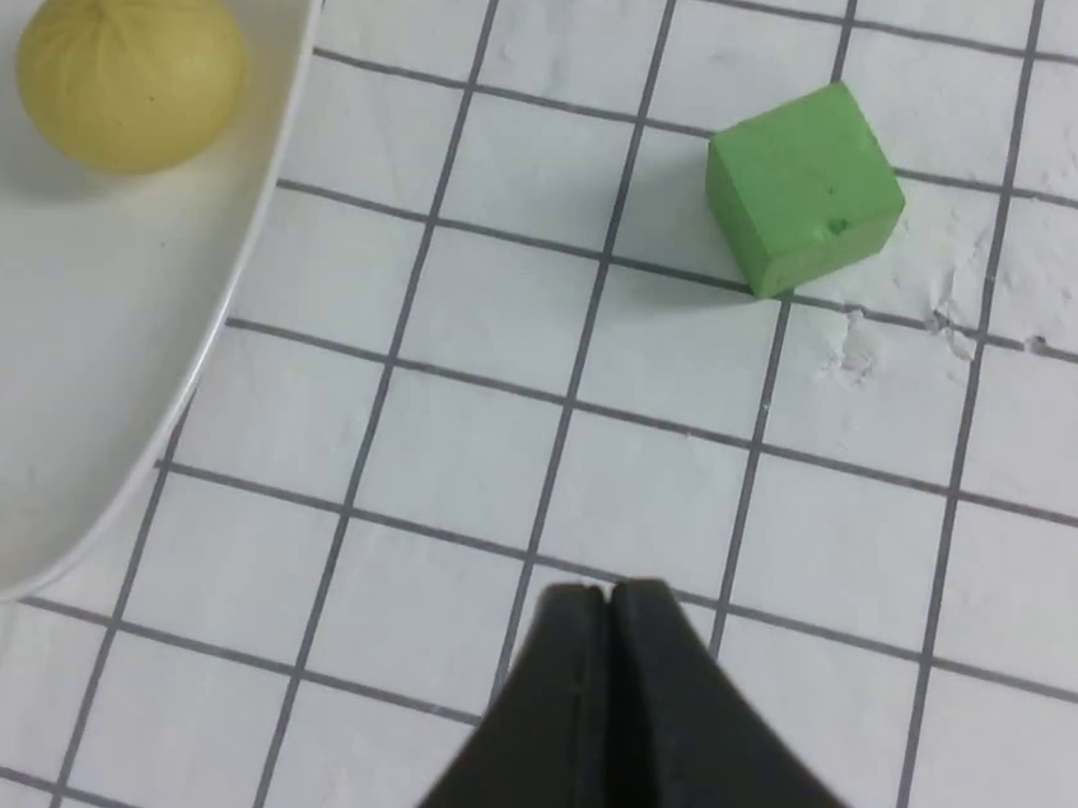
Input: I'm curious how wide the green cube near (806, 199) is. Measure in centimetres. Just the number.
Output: 4.2
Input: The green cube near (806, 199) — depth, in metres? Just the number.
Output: 0.266
